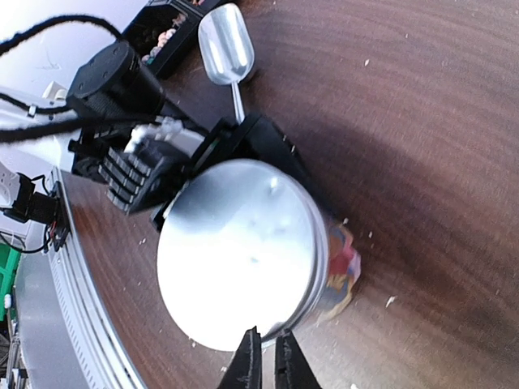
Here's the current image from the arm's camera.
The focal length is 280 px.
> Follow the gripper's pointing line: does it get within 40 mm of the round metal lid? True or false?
true
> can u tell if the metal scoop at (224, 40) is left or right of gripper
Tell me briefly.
From what I can see, left.
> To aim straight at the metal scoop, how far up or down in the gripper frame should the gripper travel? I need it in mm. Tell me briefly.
Looks like 135 mm up.
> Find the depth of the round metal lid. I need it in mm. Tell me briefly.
111 mm, roughly.
